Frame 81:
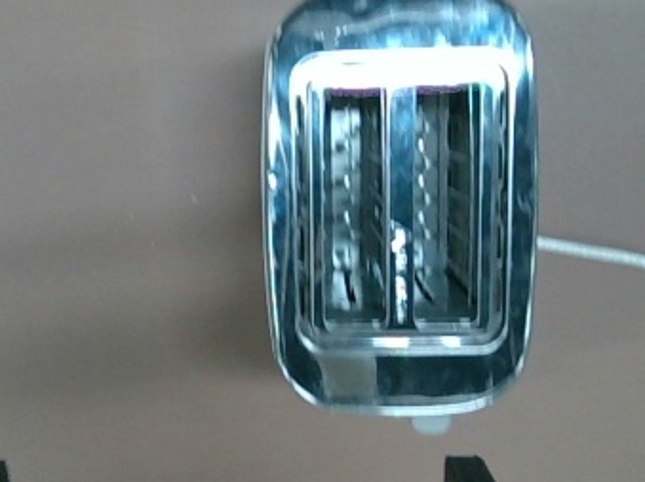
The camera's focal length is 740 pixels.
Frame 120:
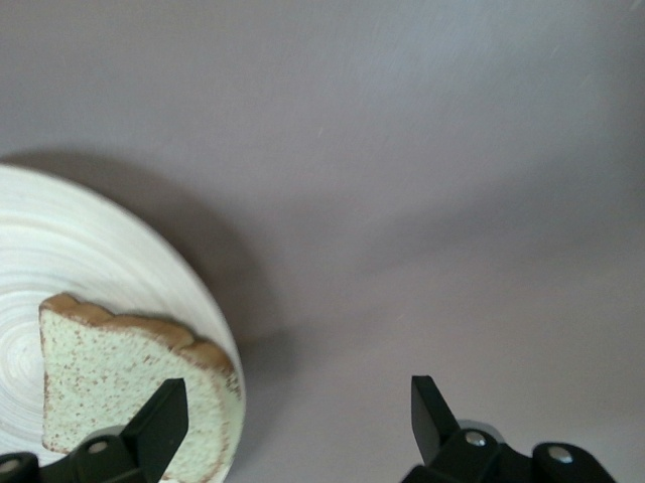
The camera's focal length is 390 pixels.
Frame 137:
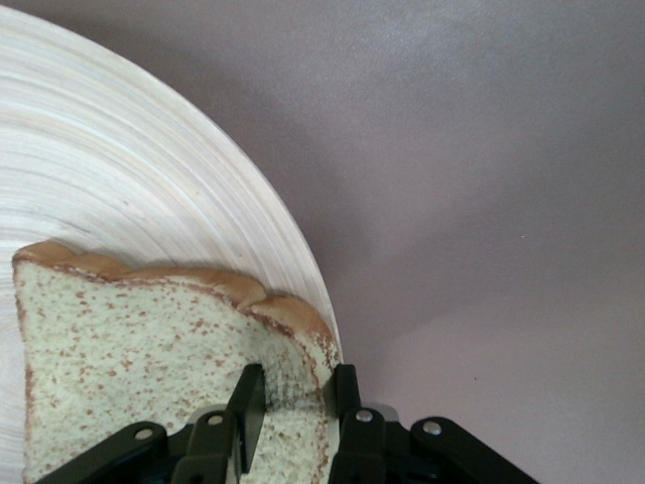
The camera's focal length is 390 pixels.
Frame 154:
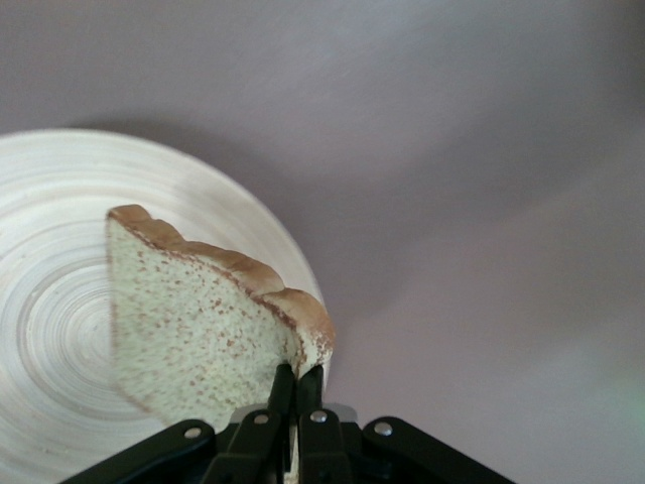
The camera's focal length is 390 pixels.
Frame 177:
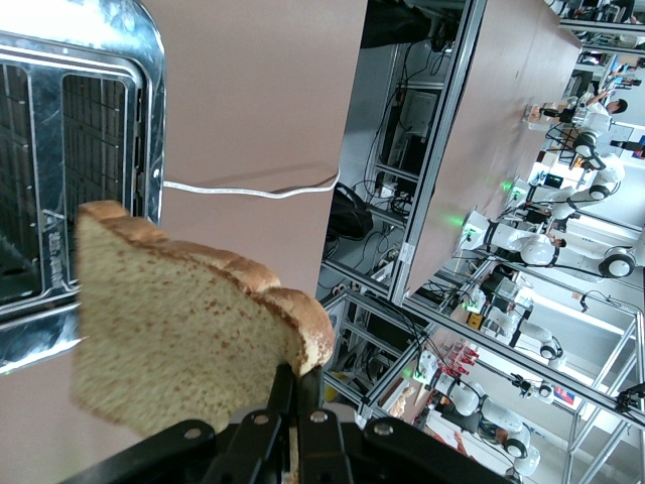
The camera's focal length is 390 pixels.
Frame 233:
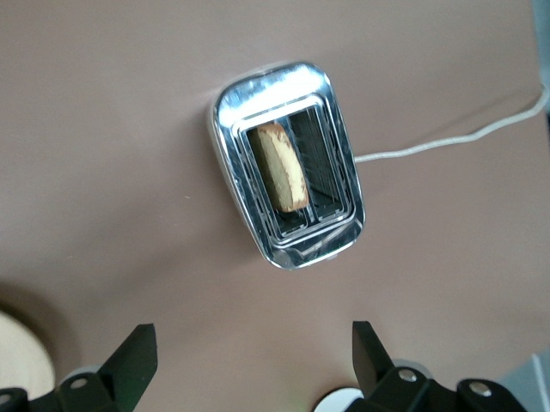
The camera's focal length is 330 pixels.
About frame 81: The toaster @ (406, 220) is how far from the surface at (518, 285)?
Roughly 7.5 cm.
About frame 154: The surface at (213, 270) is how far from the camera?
Estimated at 16.8 cm.
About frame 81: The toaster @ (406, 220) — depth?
The toaster @ (406, 220) sits about 42.0 cm away.
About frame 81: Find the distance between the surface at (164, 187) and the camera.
Looks like 59.2 cm.
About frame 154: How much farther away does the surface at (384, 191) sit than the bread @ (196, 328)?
Around 12.4 cm, I think.
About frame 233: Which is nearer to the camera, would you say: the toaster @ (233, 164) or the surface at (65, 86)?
I'd say the toaster @ (233, 164).
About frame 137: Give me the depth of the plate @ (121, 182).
About 14.7 cm from the camera.
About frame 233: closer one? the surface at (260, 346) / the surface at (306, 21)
The surface at (306, 21).
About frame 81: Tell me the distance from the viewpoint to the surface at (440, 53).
Roughly 40.1 cm from the viewpoint.
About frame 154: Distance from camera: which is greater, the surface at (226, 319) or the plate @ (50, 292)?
The plate @ (50, 292), it's more distant.
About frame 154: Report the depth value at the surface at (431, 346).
34.3 cm.
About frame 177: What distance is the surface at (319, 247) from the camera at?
Estimated at 86.5 cm.
